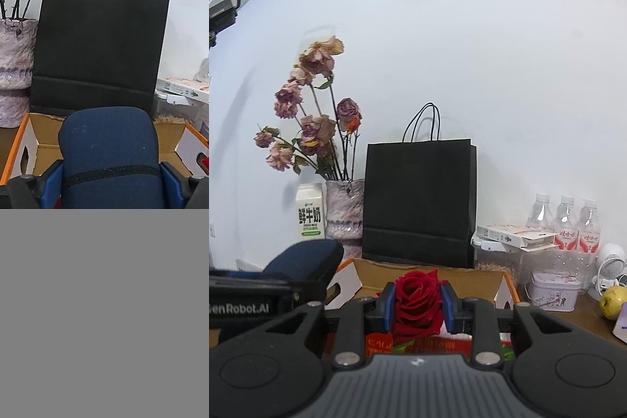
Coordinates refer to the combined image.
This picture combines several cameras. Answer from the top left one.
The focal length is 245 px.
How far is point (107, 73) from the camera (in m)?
0.480
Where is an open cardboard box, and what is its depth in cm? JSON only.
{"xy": [16, 149], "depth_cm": 30.9}
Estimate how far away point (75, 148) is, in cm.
14.5
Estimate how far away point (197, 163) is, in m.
0.433
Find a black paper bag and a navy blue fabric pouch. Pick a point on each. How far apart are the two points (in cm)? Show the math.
Black paper bag: at (101, 45), depth ≈ 46.5 cm
Navy blue fabric pouch: at (107, 143), depth ≈ 14.5 cm
Difference in the image plane ≈ 14.2 cm
Depth difference = 46.5 - 14.5 = 32.0 cm
Total distance = sqrt(difference in the image plane^2 + depth difference^2) = sqrt(14.2^2 + 32.0^2) = 35.0 cm
